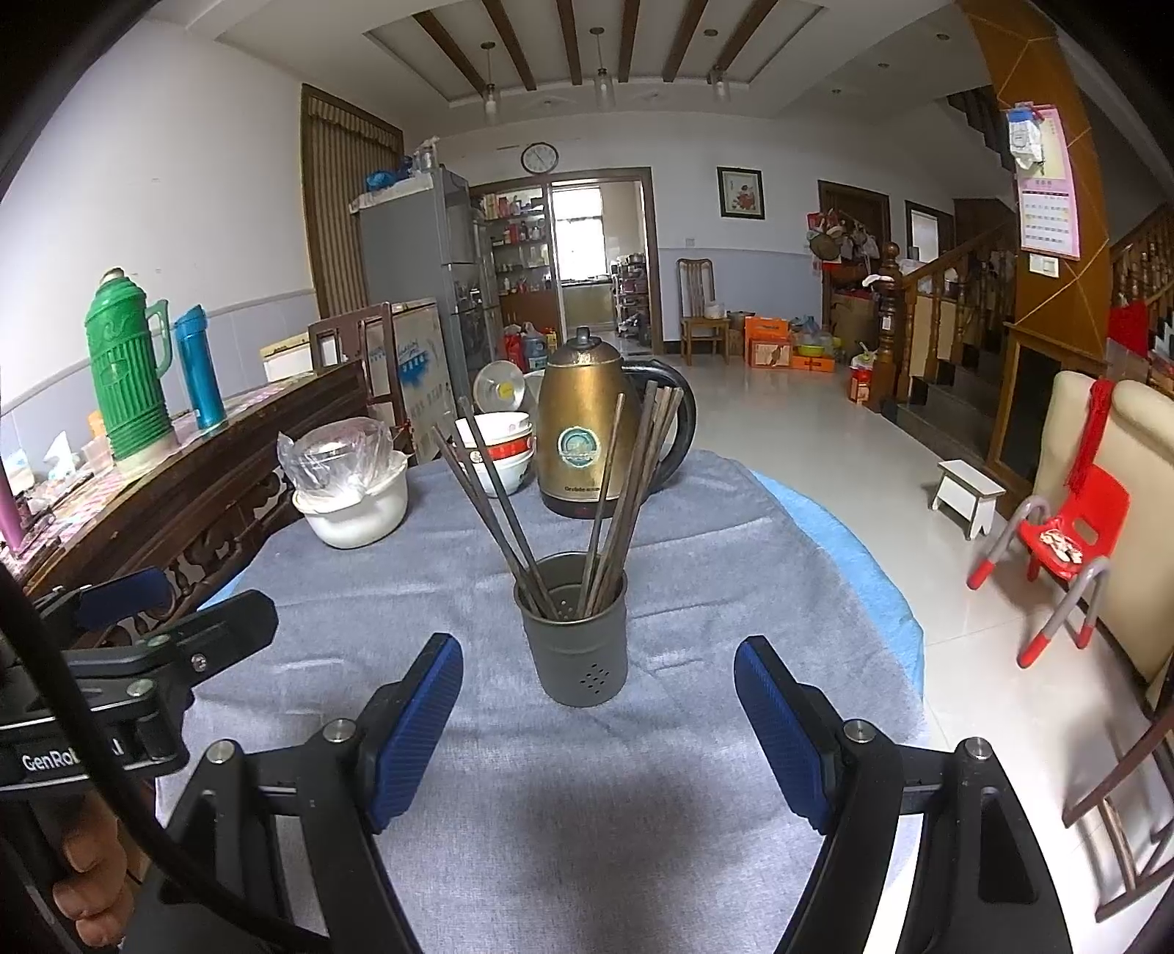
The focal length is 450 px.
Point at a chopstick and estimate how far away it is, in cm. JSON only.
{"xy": [588, 568], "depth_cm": 34.2}
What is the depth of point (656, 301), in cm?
422.5
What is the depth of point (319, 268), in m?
1.99
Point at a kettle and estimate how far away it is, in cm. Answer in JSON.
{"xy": [585, 379], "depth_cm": 52.0}
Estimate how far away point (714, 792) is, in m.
0.26
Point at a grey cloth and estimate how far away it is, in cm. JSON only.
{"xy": [633, 823], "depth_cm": 24.8}
